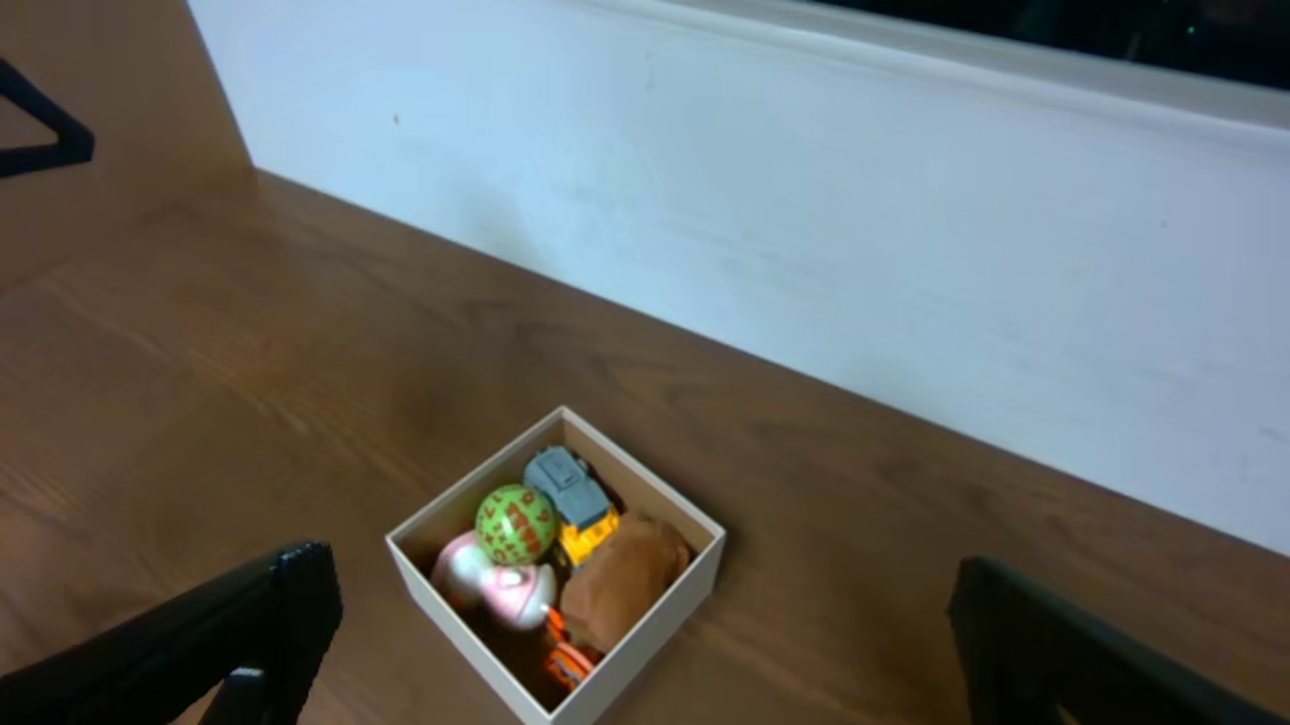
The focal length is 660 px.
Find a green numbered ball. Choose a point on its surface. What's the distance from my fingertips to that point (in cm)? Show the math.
Where the fingertips would meet: at (637, 599), depth ≈ 9.5 cm
Green numbered ball: at (517, 522), depth ≈ 52.3 cm
Forward = object depth - fingertip depth = 52.3 - 9.5 = 42.8 cm
Right of the fingertips ≈ -9.7 cm
Down from the fingertips ≈ 9.6 cm
Total distance = √(forward² + right² + down²) = √(42.8² + (-9.7)² + 9.6²) = 44.9 cm
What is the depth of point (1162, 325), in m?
0.550
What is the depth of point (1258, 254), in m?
0.487
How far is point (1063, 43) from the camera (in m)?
0.539
